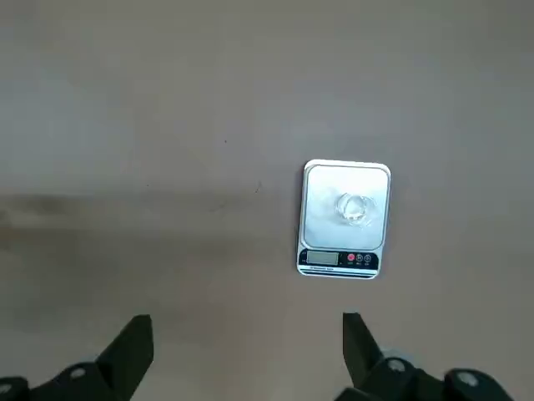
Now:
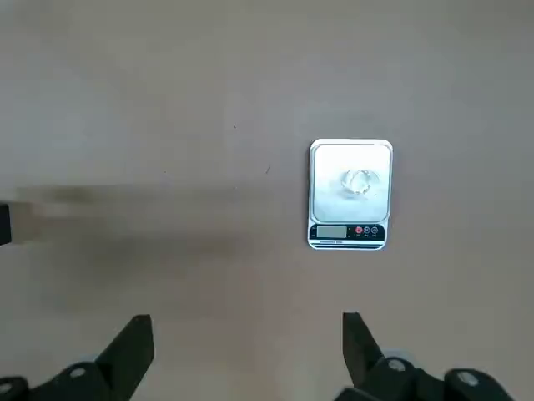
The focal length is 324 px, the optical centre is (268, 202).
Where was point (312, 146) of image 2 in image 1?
[306, 166]
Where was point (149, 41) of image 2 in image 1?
[141, 46]
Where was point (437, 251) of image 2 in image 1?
[432, 283]
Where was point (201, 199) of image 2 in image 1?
[185, 215]
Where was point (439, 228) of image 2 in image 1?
[435, 259]
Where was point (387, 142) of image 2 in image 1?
[385, 167]
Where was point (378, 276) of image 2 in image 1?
[369, 307]
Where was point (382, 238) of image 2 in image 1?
[375, 267]
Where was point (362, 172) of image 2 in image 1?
[357, 197]
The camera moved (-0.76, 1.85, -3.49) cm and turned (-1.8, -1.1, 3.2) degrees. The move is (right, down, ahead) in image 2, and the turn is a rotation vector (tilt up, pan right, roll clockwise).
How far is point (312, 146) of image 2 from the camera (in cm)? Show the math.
In image 1: (306, 166)
Lens distortion: small
Without the rotation = (306, 166) rotated by (1.8, 1.1, -3.2) degrees = (310, 153)
Parallax in y = 153 - 146 = 7 px, too small to triangulate
Estimated depth ≈ 57.3 cm
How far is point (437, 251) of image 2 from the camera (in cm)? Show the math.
In image 1: (432, 283)
Lens distortion: small
Without the rotation = (432, 283) rotated by (1.8, 1.1, -3.2) degrees = (443, 264)
Parallax in y = 264 - 251 = 13 px
Pixels from centre = 264 - 202 = 62 px
Depth = (focal length * move down - pixels from centre * move ahead) / parallax = (324 * 1.85 - 62 * (-3.49)) / 13 = (599.4 - (-216.38)) / 13 = 815.78 / 13 = 62.8 cm
